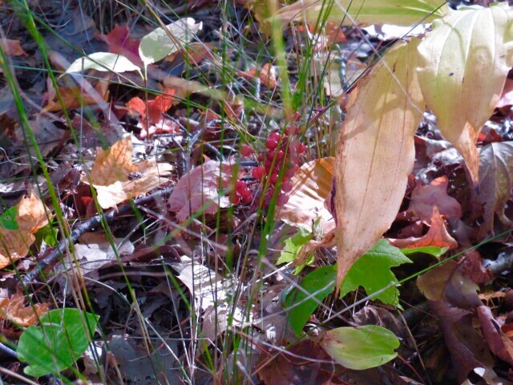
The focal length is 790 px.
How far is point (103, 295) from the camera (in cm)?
47.2
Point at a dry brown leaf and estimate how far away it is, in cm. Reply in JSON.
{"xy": [375, 151], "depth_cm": 36.9}
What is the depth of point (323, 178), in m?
0.484
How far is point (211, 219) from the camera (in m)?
0.514
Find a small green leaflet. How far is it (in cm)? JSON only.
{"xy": [56, 341], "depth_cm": 39.4}
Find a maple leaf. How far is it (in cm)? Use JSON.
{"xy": [123, 174], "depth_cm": 52.1}
